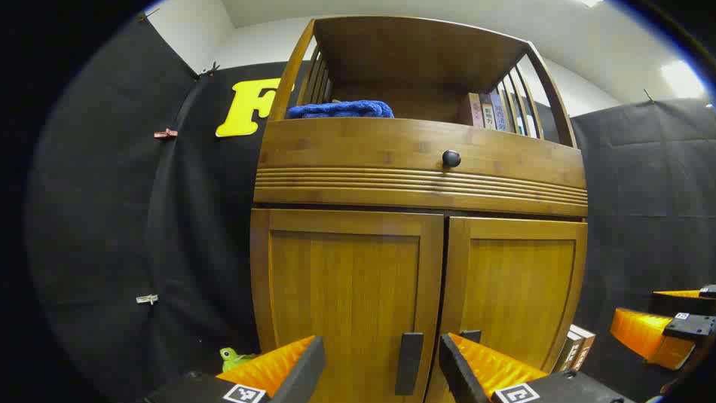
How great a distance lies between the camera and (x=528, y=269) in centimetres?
28.3

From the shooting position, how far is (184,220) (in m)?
0.746

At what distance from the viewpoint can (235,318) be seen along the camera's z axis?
73.0 cm

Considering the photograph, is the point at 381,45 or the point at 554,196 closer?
the point at 554,196

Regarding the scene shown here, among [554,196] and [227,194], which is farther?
[227,194]

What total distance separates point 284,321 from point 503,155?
1.445 ft

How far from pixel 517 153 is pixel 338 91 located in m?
0.688

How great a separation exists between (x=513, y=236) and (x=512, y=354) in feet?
0.769

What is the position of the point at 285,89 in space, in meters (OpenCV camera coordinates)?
(-0.141, -0.243, 0.399)

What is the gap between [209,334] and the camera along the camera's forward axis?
70.0cm

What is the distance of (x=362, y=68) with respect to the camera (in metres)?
0.695

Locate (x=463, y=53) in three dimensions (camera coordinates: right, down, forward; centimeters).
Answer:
(29.3, -51.9, 54.6)

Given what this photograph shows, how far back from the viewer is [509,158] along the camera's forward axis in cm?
31.3

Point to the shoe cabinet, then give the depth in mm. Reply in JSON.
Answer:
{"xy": [420, 251], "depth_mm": 307}

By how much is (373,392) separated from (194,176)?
95.1 cm

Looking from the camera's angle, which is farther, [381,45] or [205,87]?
[205,87]

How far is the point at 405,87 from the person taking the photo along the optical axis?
780mm

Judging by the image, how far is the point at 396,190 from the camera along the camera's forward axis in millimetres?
321
